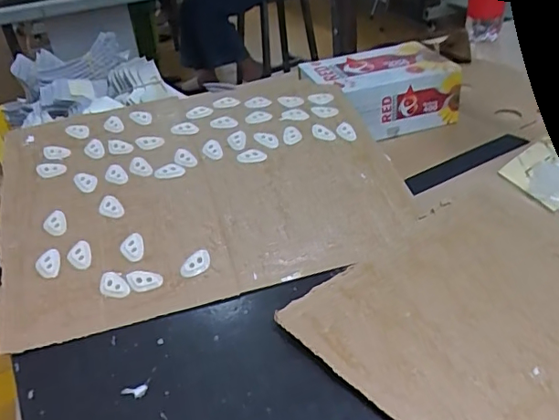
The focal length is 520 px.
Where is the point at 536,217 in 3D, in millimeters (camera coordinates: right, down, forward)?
(209, 6, 425)

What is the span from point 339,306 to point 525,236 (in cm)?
16.2

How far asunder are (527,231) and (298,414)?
23.4 cm

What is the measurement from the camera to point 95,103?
51.0 cm

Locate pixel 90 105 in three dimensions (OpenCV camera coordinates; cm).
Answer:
(-18.2, -10.1, 50.5)

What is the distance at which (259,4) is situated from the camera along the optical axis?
75.79 inches

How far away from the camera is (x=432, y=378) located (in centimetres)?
29.5

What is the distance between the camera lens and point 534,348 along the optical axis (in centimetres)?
31.0

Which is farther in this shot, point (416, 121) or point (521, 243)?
point (416, 121)

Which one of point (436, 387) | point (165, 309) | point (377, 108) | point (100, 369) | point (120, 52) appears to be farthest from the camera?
point (120, 52)

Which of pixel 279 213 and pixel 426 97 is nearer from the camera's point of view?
pixel 279 213

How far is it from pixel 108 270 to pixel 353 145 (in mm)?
232

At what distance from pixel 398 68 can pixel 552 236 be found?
0.840ft

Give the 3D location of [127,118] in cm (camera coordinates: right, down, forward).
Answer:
(-14.4, -8.7, 49.5)

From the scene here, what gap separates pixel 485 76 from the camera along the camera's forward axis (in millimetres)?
685

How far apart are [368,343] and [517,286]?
0.375 feet

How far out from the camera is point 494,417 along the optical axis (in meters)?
0.275

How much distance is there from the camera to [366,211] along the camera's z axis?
1.362 feet

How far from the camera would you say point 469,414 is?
27.6cm

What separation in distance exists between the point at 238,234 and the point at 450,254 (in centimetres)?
15.8

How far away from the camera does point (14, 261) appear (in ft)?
1.284

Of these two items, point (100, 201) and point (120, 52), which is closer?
point (100, 201)

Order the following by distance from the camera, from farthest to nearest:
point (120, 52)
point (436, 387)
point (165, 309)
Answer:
point (120, 52) > point (165, 309) > point (436, 387)
